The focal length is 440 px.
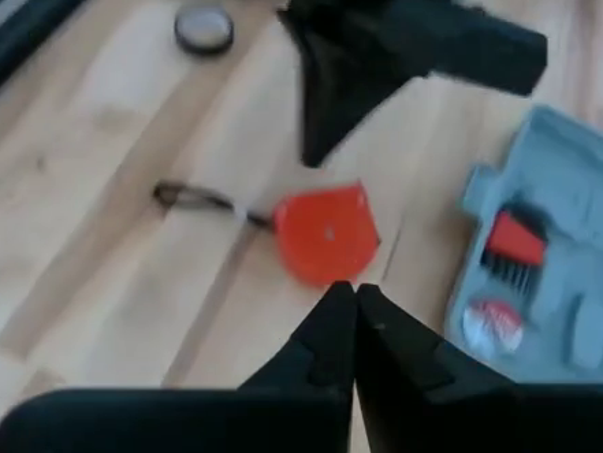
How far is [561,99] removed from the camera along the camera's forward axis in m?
0.363

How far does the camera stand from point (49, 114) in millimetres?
289

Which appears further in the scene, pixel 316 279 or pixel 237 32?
pixel 237 32

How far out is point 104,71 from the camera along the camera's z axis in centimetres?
30.9

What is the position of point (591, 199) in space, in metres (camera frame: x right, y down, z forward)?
(0.205, -0.019, 0.303)

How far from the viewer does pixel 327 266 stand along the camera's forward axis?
9.85 inches

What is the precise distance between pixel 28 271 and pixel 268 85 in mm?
196

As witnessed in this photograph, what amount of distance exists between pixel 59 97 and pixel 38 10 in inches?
2.74

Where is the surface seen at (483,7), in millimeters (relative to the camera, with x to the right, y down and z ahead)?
(167, -200, 398)

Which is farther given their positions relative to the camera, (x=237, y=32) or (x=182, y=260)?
(x=237, y=32)

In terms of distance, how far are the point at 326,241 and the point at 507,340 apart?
0.121 meters

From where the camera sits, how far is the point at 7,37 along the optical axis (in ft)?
0.970

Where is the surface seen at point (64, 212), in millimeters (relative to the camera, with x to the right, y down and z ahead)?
(-139, -8, 264)

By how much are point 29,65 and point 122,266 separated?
0.162 metres

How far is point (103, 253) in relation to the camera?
10.10 inches

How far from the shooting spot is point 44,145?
11.01 inches

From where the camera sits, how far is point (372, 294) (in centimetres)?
9.6

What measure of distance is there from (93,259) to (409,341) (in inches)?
8.93

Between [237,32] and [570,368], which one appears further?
[237,32]

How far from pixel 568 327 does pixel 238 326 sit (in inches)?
7.89

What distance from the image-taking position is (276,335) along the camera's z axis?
250mm
